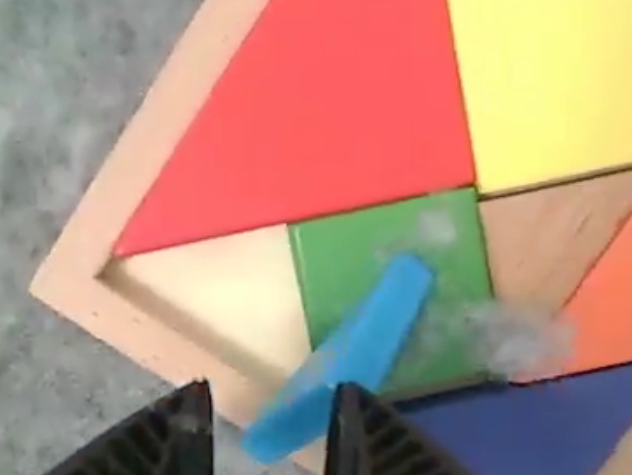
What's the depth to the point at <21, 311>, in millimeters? 149 millimeters
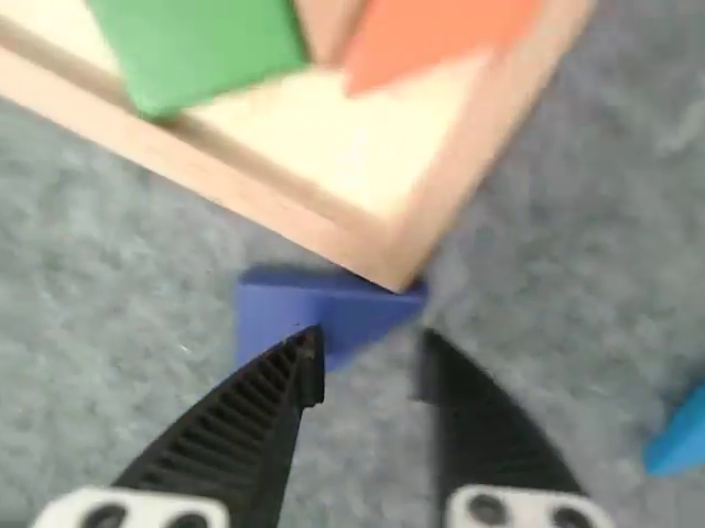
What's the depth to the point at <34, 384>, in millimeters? 144 millimeters
